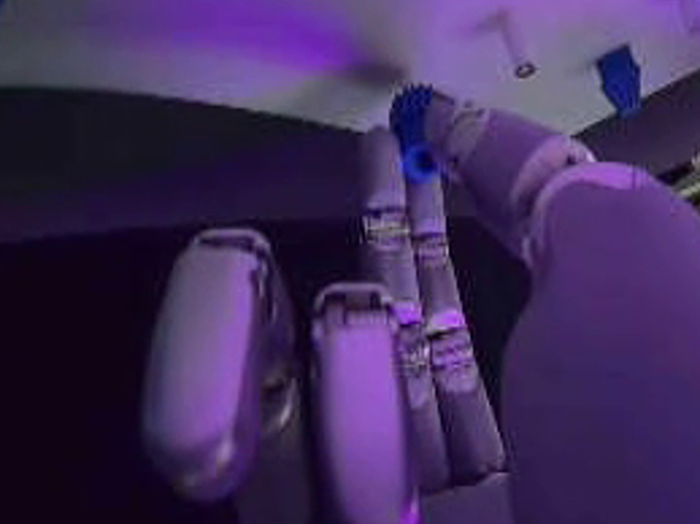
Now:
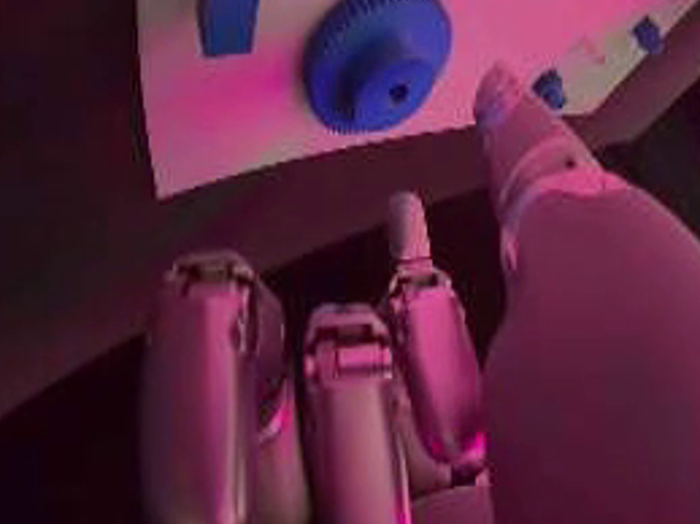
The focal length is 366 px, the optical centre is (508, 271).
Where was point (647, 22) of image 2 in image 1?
[624, 56]
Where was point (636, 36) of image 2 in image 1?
[601, 71]
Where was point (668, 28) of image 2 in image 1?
[647, 91]
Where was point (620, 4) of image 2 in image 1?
out of view
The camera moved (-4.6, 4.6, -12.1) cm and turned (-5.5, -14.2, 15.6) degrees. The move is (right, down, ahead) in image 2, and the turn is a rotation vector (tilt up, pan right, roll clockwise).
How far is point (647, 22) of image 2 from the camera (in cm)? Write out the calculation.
In image 1: (624, 56)
Lens distortion: too large to triangulate
Depth by eye ~ 25.5 cm
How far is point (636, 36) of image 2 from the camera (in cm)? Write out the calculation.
In image 1: (601, 71)
Lens distortion: too large to triangulate
Depth by eye ~ 26.6 cm
